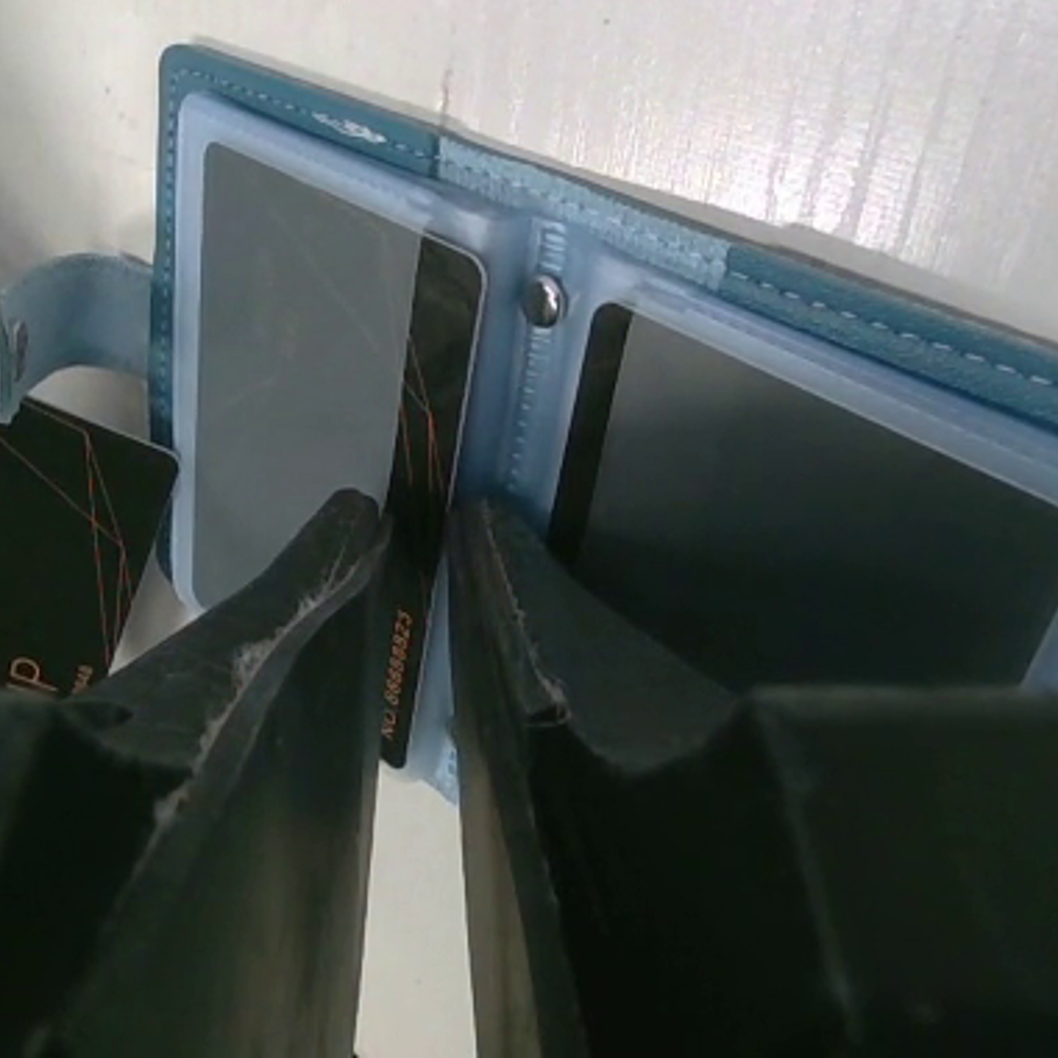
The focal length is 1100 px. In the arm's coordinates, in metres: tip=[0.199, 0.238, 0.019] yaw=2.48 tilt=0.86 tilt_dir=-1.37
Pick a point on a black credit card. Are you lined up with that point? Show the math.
Black credit card: pixel (441, 419)
Going straight down, the gripper lands at: (434, 510)
Offset right in the picture ≈ 0.001 m
Offset up in the picture ≈ 0.013 m
Picture right, in the arm's axes = (cos(yaw), sin(yaw)) = (cos(2.48), sin(2.48)) = (-0.789, 0.614)
Picture up, in the arm's axes = (-sin(yaw), cos(yaw)) = (-0.614, -0.789)
Move = offset right · picture right + offset up · picture up = 0.001 · (-0.789, 0.614) + 0.013 · (-0.614, -0.789) = (-0.009, -0.010) m
New position = tip + move = (0.199, 0.238) + (-0.009, -0.010) = (0.190, 0.228) m
Distance to move = √((-0.009)² + (-0.010)²) = 0.013 m
Lined up (within 0.02 m)? 0.013 < 0.02, so yes
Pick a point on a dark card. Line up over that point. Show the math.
Dark card: pixel (808, 502)
Going straight down, the gripper lands at: (434, 510)
Offset right in the picture ≈ 0.051 m
Offset up in the picture ≈ 0.017 m
Picture right, in the arm's axes = (cos(yaw), sin(yaw)) = (cos(2.48), sin(2.48)) = (-0.789, 0.614)
Picture up, in the arm's axes = (-sin(yaw), cos(yaw)) = (-0.614, -0.789)
Move = offset right · picture right + offset up · picture up = 0.051 · (-0.789, 0.614) + 0.017 · (-0.614, -0.789) = (-0.051, 0.018) m
New position = tip + move = (0.199, 0.238) + (-0.051, 0.018) = (0.148, 0.256) m
Distance to move = √((-0.051)² + 0.018²) = 0.054 m
Lined up before moving (within 0.02 m)? 0.054 ≥ 0.02, so no
